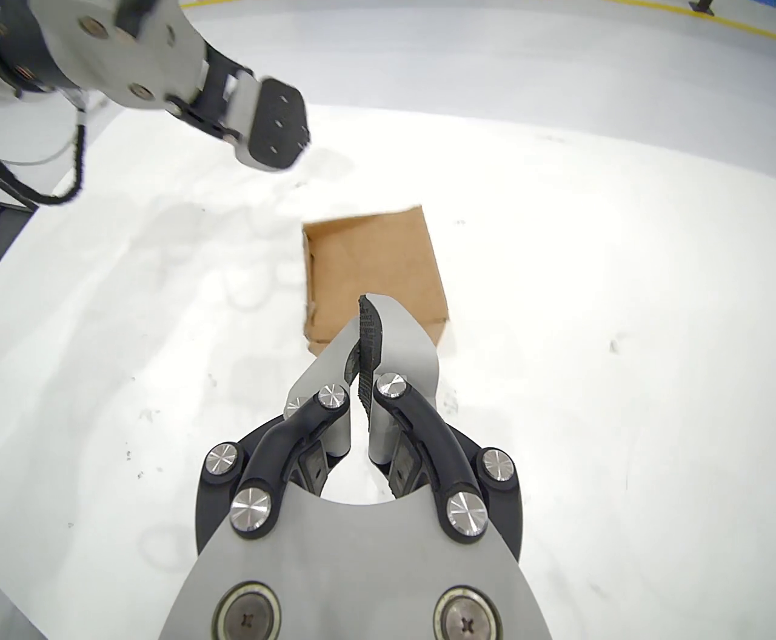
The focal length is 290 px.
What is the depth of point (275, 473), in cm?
6.6
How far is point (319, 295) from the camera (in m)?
0.18
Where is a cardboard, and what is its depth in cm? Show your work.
Pixel: (384, 254)
Edges: (307, 286), (438, 274)
Span in the image = √((438 - 307)² + (286 - 274)²) = 132 px
Physical span ≈ 8.1 cm
Distance = focal length · physical span / span in the image = 290 · 8.1 / 132 = 17.8 cm
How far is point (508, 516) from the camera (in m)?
0.06
